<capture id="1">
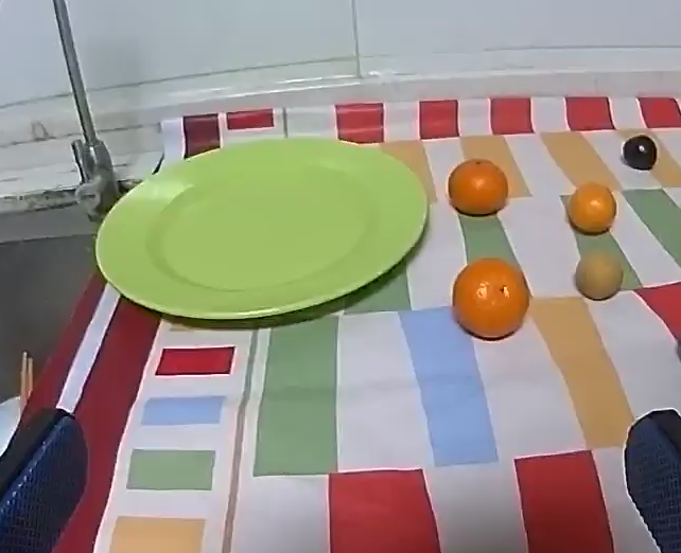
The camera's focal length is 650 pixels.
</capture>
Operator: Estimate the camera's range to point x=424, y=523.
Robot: Roughly 9.8 inches.
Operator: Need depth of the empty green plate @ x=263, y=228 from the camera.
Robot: Around 17.2 inches.
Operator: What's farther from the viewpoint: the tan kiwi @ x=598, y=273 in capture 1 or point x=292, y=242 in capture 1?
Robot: Point x=292, y=242 in capture 1 lies farther out.
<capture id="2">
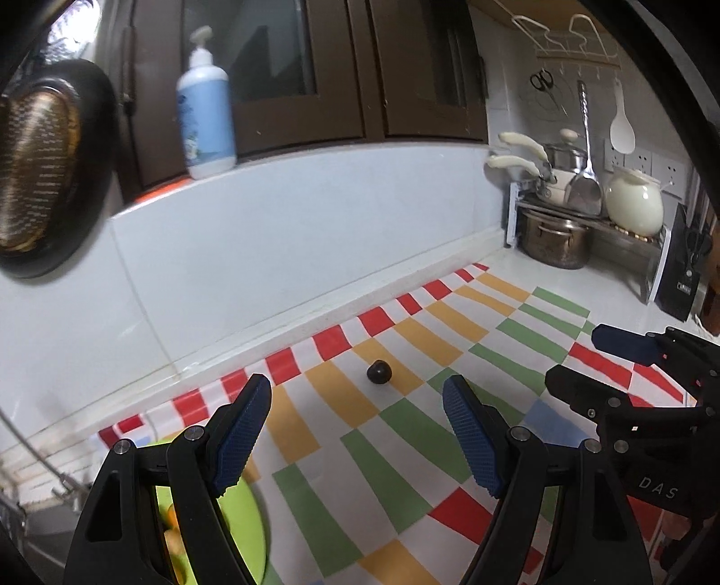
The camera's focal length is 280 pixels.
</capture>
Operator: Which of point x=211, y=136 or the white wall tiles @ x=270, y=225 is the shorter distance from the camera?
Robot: point x=211, y=136
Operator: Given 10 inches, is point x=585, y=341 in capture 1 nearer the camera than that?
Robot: no
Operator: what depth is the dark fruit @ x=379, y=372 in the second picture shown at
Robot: It's roughly 11.9 inches from the lens.
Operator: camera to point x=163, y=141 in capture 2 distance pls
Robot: That's 9.0 inches.
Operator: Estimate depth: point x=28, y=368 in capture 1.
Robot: I'd estimate 22.2 inches.
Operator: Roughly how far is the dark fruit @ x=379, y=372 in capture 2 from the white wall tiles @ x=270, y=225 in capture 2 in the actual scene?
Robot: Just about 8.2 inches.
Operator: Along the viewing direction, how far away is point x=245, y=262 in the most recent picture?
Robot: The camera is 11.7 inches from point x=245, y=262 in the most recent picture.
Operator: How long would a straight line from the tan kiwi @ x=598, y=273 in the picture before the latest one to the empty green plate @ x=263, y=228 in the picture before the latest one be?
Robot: Around 8.6 inches.
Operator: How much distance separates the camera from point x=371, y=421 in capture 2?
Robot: 10.5 inches from the camera.
